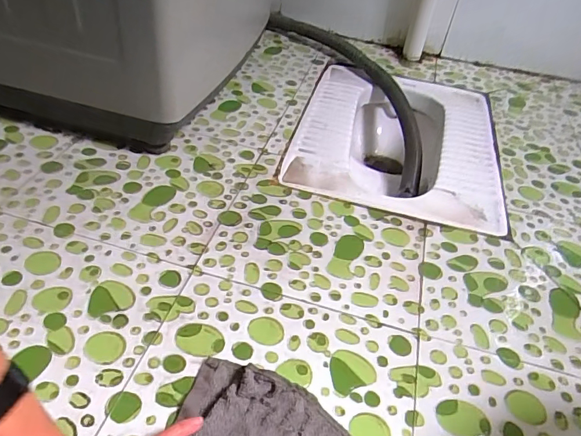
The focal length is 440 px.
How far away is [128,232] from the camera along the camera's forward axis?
61.3 centimetres

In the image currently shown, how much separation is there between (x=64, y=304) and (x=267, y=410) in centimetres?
27.2

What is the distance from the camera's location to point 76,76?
0.66 meters

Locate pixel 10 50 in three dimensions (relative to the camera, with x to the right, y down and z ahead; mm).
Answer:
(-416, -248, 655)

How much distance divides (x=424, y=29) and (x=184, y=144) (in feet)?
2.58

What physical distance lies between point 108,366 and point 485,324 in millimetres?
454

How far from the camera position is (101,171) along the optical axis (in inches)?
27.64

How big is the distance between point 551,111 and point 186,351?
0.99 metres

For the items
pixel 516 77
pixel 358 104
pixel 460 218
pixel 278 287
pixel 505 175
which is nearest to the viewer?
pixel 278 287

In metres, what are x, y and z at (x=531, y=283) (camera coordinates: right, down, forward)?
(0.341, 0.092, 0.624)

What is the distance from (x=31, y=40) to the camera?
0.63 m

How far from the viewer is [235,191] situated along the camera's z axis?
0.71 m

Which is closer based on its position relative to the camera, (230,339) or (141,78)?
(230,339)

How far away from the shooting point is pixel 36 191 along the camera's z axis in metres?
0.65

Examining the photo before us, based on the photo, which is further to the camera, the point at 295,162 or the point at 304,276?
the point at 295,162

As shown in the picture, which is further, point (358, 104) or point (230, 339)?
point (358, 104)

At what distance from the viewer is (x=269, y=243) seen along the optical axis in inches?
24.97

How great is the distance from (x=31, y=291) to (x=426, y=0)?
3.674ft

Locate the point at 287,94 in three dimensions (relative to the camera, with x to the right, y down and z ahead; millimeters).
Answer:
(-6, -273, 976)

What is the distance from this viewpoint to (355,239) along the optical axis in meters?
0.66

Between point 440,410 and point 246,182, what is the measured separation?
442mm

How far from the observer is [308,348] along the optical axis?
0.52m

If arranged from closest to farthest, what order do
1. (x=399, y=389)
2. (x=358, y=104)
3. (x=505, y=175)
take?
(x=399, y=389)
(x=505, y=175)
(x=358, y=104)
